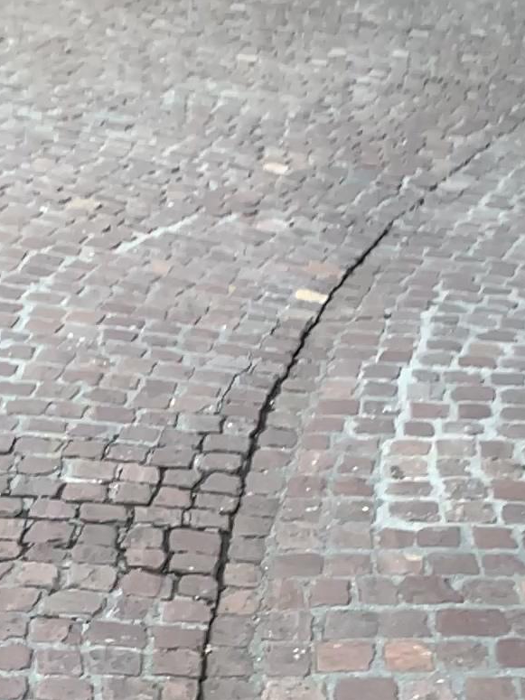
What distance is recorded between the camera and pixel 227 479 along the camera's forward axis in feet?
10.4

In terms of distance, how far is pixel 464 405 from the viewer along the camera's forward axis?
11.7 ft

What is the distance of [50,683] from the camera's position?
2433 millimetres

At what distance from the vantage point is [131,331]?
3947 mm

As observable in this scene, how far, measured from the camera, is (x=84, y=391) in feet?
11.7

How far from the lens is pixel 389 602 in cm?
269

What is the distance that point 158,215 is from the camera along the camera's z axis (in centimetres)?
484

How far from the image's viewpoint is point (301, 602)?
2699 millimetres

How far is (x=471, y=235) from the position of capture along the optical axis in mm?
4874
